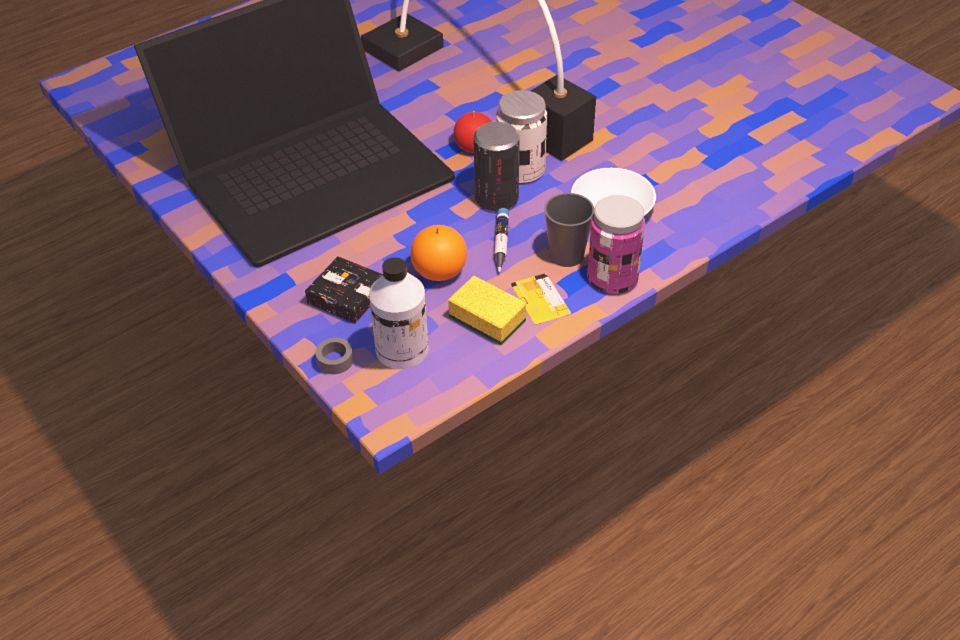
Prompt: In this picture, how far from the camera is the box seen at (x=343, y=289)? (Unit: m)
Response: 1.56 m

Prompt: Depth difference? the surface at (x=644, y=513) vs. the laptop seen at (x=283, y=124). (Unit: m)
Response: 0.34 m

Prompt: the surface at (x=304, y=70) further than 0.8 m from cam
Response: yes

